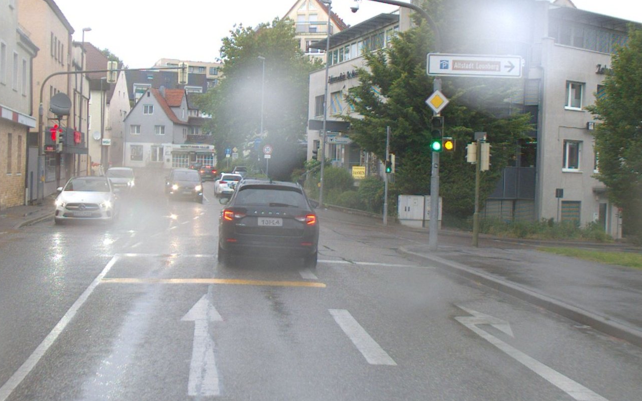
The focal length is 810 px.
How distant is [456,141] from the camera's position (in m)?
38.6

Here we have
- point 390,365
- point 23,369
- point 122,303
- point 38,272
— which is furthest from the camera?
point 38,272

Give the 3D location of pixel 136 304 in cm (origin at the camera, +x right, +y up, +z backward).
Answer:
(-222, -120, -969)

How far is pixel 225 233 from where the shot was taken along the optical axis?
43.3 ft

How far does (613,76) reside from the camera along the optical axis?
2699cm

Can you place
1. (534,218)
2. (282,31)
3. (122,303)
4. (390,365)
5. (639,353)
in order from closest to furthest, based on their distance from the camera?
(390,365) → (639,353) → (122,303) → (534,218) → (282,31)

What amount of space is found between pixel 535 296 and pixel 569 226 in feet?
112

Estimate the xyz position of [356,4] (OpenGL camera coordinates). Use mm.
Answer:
(831, 4434, -19202)

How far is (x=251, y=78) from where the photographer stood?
69.5m

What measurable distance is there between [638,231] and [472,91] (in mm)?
12573

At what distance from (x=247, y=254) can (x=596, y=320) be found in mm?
5812

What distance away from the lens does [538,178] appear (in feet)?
149

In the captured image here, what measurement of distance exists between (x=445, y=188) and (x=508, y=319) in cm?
2955

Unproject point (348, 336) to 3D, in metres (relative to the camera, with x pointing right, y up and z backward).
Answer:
(0.27, -1.28, -8.09)

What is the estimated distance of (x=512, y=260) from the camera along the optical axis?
16332mm

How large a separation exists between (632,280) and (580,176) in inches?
1353

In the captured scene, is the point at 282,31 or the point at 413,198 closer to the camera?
the point at 413,198

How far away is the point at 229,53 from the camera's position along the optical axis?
69.2 m

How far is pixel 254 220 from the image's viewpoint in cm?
1324

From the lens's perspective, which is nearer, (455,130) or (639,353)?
(639,353)

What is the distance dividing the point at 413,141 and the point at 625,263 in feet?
75.2

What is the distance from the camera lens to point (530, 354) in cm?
772

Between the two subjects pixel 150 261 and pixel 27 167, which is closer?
pixel 150 261
